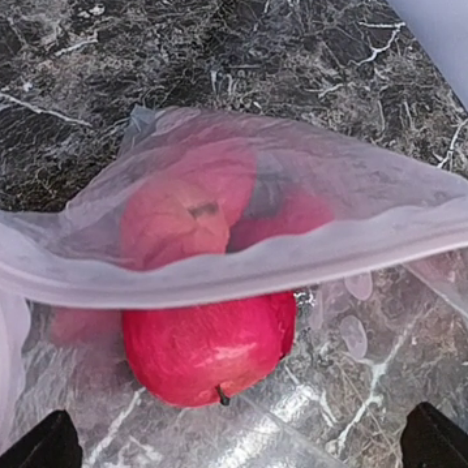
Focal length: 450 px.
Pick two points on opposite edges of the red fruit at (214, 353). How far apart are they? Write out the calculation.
True span ≈ 7.3 cm
Opposite edges: (128, 362), (283, 346)
Span in the image = √((283 − 128)² + (362 − 346)²) = 156 px
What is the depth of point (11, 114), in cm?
31.0
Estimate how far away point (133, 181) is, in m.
0.306
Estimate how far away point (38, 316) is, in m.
0.271
